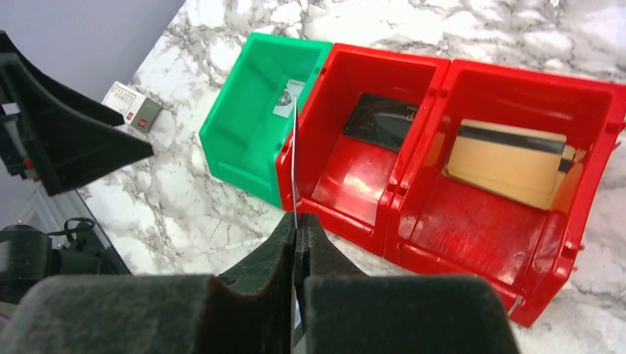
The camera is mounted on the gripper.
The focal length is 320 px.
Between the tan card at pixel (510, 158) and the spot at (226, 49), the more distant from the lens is the spot at (226, 49).
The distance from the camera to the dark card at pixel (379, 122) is 14.1 inches.
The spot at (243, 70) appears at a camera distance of 15.1 inches.
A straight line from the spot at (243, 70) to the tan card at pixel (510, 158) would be 11.8 inches long.
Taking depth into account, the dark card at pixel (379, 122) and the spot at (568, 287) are 8.9 inches apart.
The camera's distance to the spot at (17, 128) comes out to 9.0 inches.
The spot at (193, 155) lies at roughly 18.9 inches from the camera.
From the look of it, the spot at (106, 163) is 10.5 inches from the camera.
